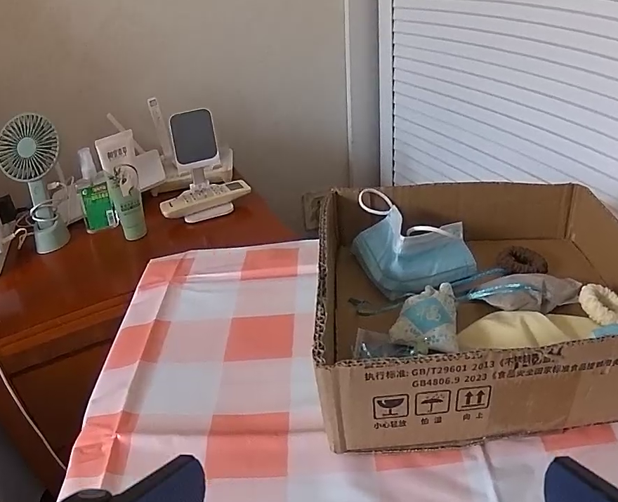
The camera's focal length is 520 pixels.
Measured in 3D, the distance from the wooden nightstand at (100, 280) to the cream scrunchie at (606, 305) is 22.8 inches.
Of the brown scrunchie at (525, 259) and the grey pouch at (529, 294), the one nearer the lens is the grey pouch.
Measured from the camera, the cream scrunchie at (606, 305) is 14.3 inches away.
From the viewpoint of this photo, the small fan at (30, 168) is 27.5 inches away.
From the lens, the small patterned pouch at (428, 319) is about 13.6 inches away.
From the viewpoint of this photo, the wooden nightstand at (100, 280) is 25.5 inches away.
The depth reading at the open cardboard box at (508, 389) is 10.9 inches.
